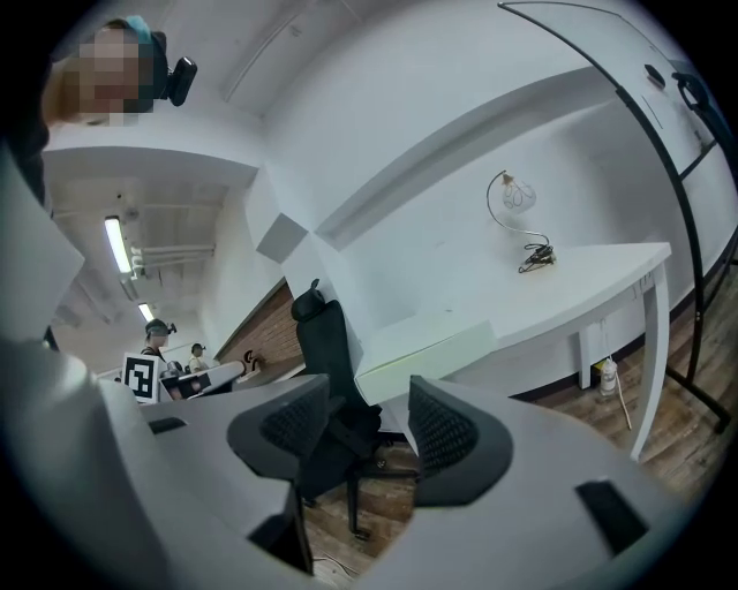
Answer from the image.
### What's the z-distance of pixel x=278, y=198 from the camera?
93.9 centimeters

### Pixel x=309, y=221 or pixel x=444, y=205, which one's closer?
pixel x=444, y=205

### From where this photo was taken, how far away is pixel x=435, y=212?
81.9 centimeters

